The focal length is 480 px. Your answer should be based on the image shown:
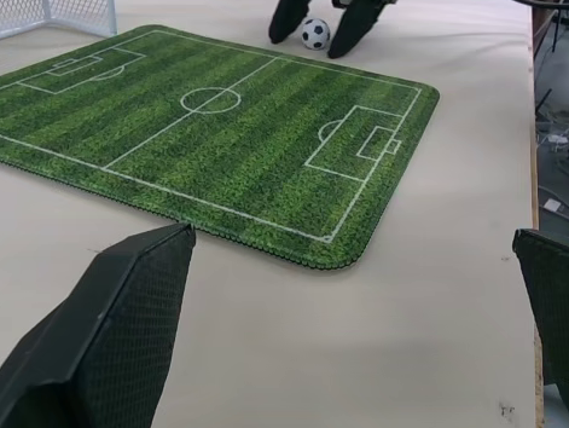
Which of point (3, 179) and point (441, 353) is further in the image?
point (3, 179)

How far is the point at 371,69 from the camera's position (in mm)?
349

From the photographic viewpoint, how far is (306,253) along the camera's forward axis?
6.88 inches

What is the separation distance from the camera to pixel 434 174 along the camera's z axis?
0.763 feet

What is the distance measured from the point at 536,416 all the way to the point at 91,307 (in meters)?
0.125

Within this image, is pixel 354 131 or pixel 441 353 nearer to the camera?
pixel 441 353

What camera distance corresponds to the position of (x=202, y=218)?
190 millimetres

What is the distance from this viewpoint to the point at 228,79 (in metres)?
0.312

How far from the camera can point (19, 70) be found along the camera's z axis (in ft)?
1.001

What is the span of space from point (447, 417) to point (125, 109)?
0.222 metres

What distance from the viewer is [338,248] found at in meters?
0.178

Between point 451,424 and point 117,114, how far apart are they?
0.221 m

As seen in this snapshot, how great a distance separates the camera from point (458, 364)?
14.3 centimetres

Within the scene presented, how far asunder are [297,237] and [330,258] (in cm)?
1.6

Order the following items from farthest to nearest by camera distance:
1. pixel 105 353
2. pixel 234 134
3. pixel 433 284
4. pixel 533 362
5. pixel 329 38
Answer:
pixel 329 38
pixel 234 134
pixel 433 284
pixel 533 362
pixel 105 353

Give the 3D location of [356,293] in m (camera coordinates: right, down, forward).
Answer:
(0.025, 0.027, 0.164)

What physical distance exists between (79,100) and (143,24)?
0.568 ft

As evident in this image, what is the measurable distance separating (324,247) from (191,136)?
106mm

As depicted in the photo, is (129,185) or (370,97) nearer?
(129,185)

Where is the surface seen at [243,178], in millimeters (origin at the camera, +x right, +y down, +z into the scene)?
(-18, -16, 215)

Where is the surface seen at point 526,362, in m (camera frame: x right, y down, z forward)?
(0.076, 0.047, 0.144)

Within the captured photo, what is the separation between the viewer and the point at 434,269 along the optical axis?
0.177 m

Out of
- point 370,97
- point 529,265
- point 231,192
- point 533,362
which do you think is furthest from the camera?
point 370,97
